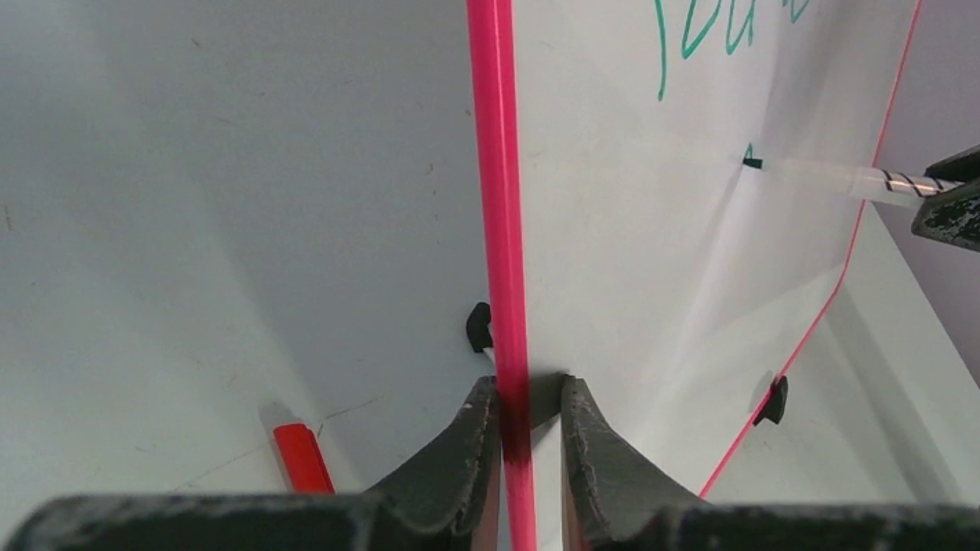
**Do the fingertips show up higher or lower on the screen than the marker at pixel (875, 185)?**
Lower

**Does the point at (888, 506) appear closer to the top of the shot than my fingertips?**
No

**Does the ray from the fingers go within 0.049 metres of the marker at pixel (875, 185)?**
No

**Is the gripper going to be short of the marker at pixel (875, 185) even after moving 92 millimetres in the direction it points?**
No

